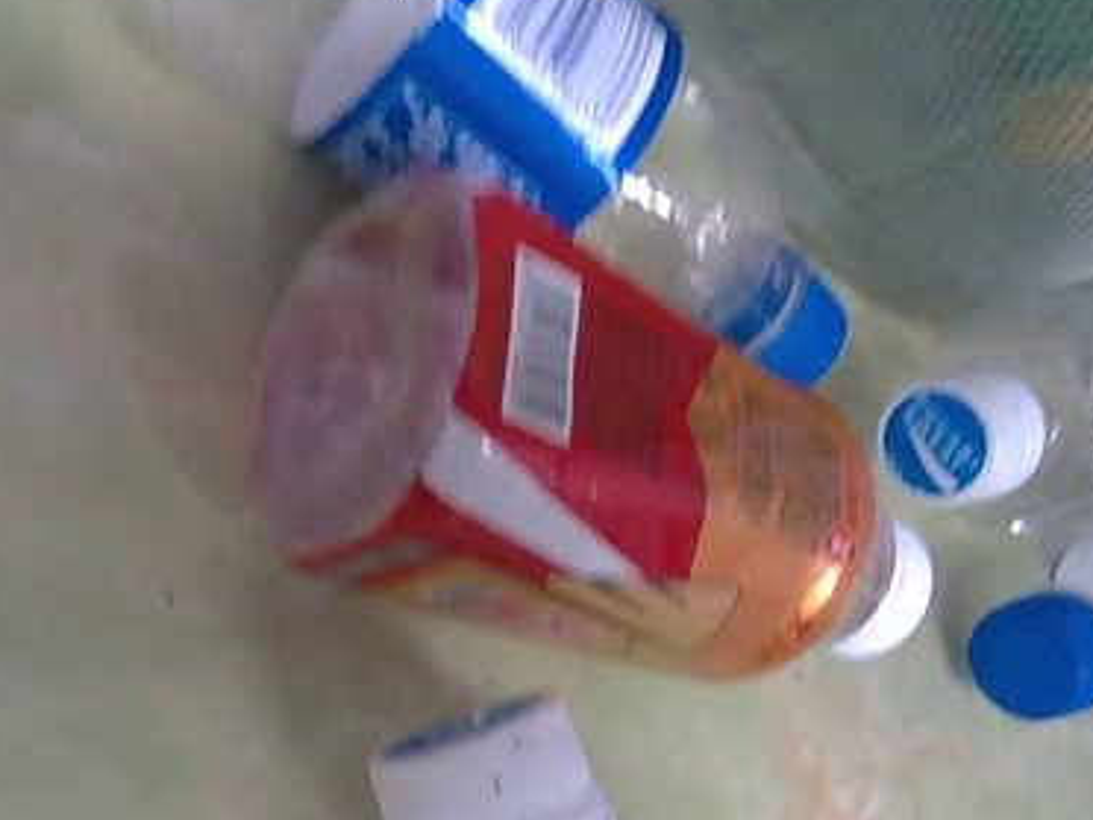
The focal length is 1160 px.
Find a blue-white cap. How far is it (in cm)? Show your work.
Position in the image: (1044, 651)
Edges: (1027, 596), (1067, 716)
Apparent size = √((1067 - 1027)² + (716 - 596)²) = 126 px
Physical size ≈ 3.0 cm
Depth = focal length × physical size / apparent size = 1160 × 3.0 / 126 = 27.6 cm
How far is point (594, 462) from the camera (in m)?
0.16
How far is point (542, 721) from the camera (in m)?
0.16
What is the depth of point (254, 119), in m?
0.20
